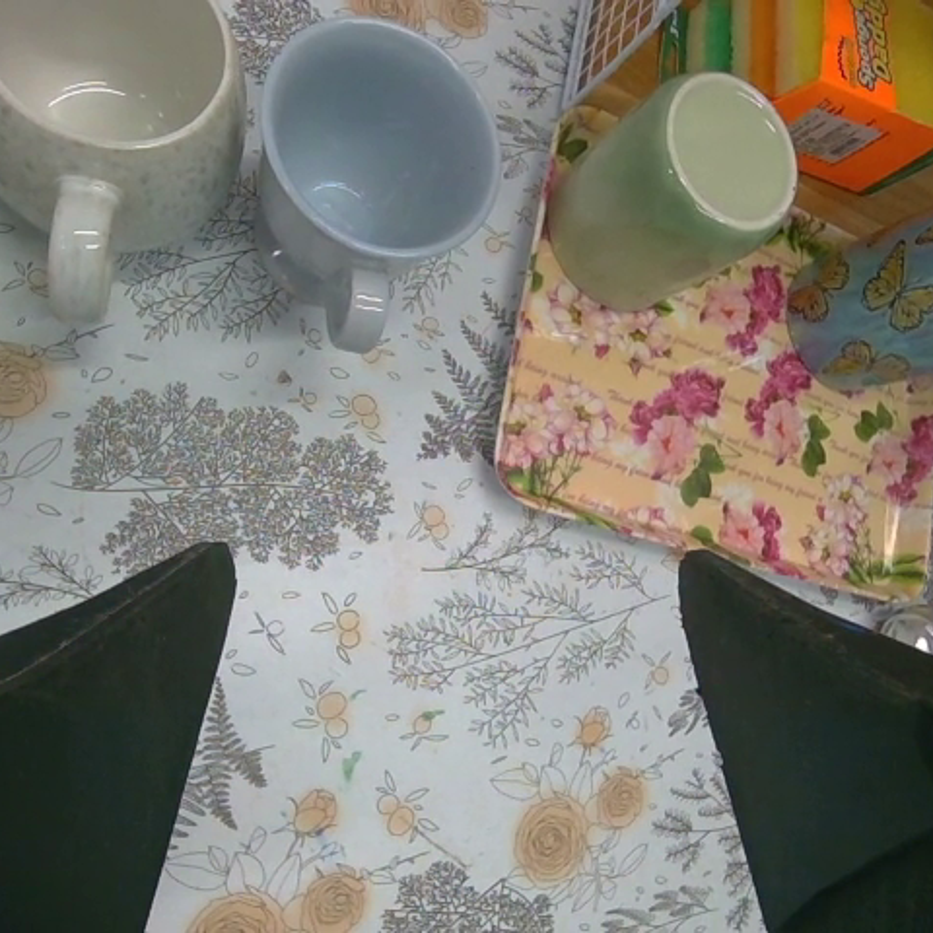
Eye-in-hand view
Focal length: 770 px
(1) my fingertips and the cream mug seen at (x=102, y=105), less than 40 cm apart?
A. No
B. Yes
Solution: B.
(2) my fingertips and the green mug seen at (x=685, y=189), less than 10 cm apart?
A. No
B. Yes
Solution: A.
